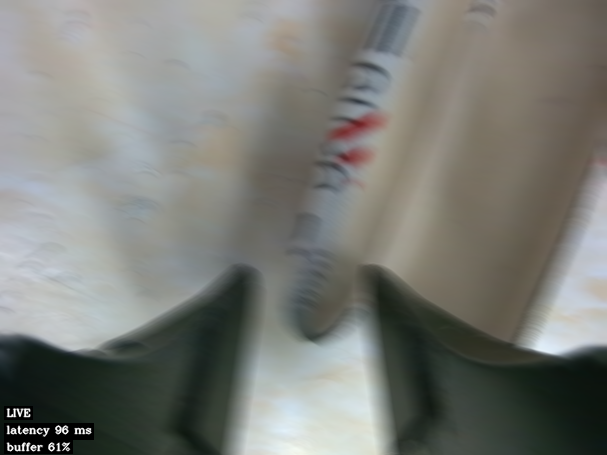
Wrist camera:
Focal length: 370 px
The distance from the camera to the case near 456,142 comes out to seventeen centimetres.
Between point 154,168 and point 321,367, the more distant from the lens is point 321,367.
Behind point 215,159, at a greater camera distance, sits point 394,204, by three centimetres.
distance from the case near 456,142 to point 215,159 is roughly eleven centimetres
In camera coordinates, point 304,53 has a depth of fourteen centimetres.
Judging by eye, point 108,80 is thirteen centimetres from the camera.
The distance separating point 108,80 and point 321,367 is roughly fourteen centimetres.
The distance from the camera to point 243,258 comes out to fifteen centimetres.
